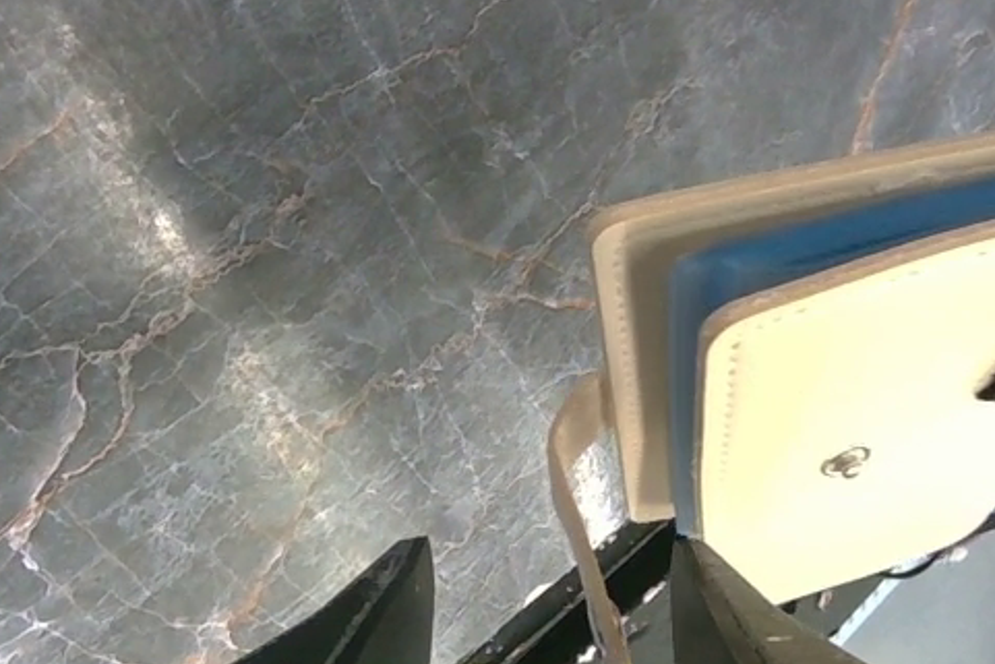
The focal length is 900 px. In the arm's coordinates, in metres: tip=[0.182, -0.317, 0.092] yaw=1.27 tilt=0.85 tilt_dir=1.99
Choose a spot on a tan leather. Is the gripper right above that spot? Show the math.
Tan leather: pixel (660, 226)
Spot straight below the gripper: (317, 427)
Gap right in the picture ≈ 0.003 m
Gap up in the picture ≈ 0.055 m
Picture right, in the arm's axes = (cos(yaw), sin(yaw)) = (cos(1.27), sin(1.27)) = (0.296, 0.955)
Picture up, in the arm's axes = (-sin(yaw), cos(yaw)) = (-0.955, 0.296)
Move = gap right × picture right + gap up × picture up = 0.003 × (0.296, 0.955) + 0.055 × (-0.955, 0.296) = (-0.052, 0.019) m
Target = tip + move = (0.182, -0.317) + (-0.052, 0.019) = (0.130, -0.298) m
Distance to move = √((-0.052)² + 0.019²) = 0.055 m
Lined up (within 0.02 m)? 0.055 ≥ 0.02, so no
